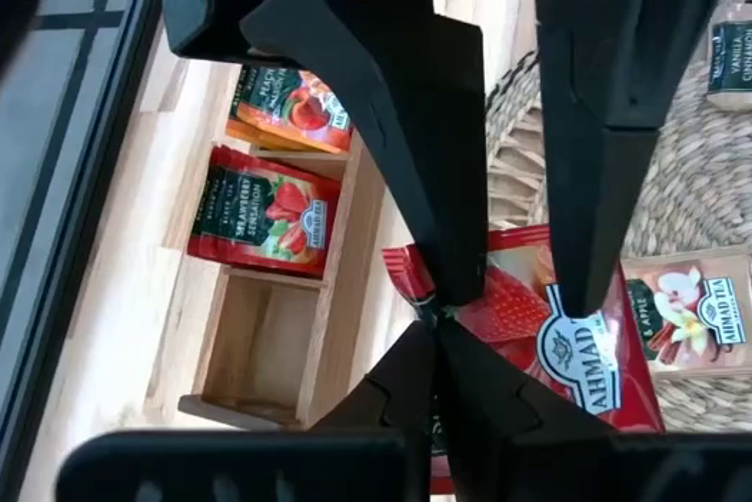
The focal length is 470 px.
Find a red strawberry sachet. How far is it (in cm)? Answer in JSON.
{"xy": [578, 352], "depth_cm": 10.1}
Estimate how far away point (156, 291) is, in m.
0.35
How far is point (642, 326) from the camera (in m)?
0.24
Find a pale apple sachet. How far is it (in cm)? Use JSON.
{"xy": [688, 288], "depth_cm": 23.5}
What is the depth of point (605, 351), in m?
0.10
